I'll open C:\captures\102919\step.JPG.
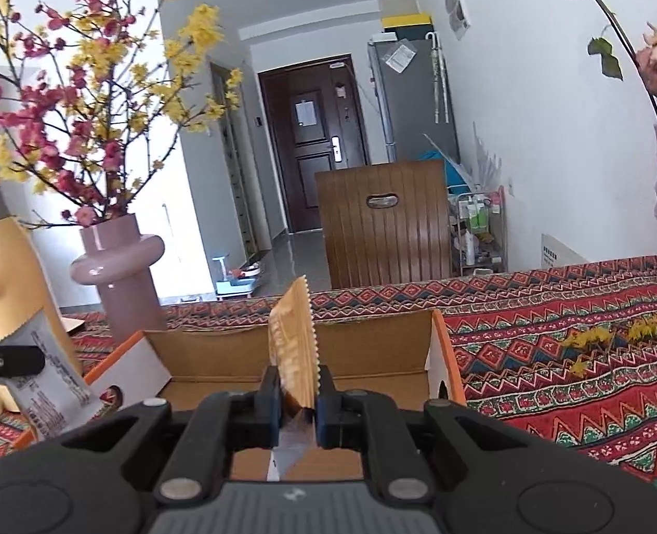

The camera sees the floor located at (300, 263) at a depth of 3.55 meters.
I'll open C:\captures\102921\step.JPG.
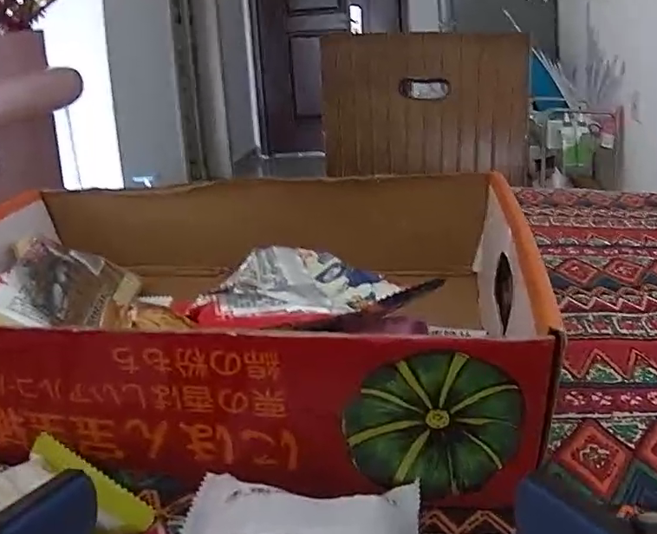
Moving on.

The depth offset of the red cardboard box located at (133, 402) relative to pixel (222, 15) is -3.64 meters.
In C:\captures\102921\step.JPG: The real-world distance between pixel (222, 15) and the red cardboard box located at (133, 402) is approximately 4.05 meters.
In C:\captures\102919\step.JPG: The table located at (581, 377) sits 0.30 meters from the camera.
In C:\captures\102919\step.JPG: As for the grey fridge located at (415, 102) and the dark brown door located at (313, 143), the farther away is the dark brown door.
